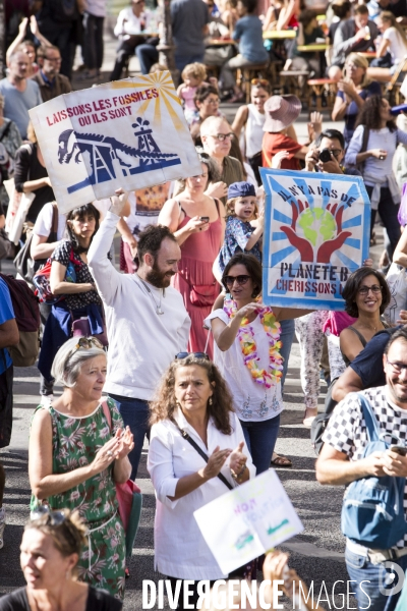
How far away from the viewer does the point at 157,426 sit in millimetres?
9095

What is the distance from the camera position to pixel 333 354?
13.1 meters

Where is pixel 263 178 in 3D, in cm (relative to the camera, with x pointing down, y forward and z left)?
(-74, 1227, -35)

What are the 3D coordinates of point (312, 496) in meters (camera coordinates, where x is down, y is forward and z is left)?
(1.19, 13.04, -0.68)

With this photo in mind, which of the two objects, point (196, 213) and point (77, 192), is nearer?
point (77, 192)

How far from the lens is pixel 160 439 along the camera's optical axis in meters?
8.97

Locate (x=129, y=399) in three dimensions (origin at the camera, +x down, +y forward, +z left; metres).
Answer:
(0.49, 10.86, 0.38)

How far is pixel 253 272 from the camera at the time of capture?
39.3 ft

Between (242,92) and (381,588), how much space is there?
31.7 m

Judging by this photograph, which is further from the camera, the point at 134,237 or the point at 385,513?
the point at 134,237

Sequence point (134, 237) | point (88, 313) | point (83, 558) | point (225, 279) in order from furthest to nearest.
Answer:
point (134, 237) > point (88, 313) > point (225, 279) > point (83, 558)

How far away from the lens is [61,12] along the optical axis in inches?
1365

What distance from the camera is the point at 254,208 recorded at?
15.1 m

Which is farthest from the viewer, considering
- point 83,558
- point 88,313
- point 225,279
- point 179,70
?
point 179,70

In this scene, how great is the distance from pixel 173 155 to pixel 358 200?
5.18 feet

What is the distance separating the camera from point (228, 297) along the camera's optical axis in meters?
12.3

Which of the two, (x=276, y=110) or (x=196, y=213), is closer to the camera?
(x=196, y=213)

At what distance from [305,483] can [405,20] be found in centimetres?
2676

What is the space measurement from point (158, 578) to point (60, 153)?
3.13 m

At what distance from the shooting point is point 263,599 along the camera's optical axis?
23.2 feet

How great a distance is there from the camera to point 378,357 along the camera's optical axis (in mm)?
9634

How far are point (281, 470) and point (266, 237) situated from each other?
2285mm

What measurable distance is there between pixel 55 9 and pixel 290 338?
848 inches
